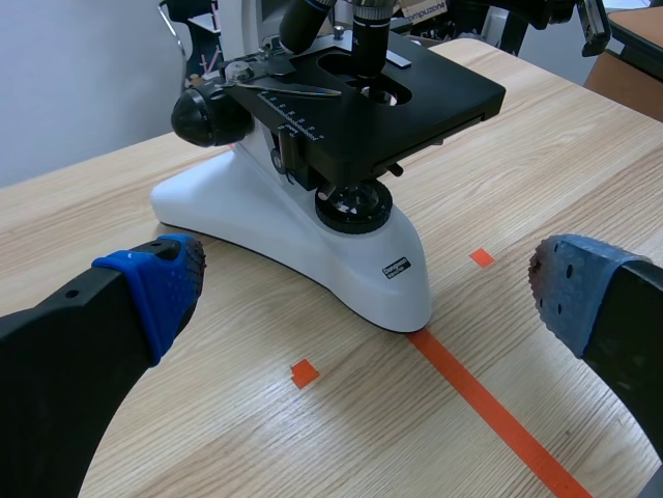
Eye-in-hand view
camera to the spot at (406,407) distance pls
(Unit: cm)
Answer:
About 30.9 cm
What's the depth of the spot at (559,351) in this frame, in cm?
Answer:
About 34.3 cm
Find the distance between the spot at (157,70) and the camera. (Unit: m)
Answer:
About 1.361 m
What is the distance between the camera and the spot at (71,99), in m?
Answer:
About 1.141 m
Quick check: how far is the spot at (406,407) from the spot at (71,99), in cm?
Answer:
About 128.2 cm
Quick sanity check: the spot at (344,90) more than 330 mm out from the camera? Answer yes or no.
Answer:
No
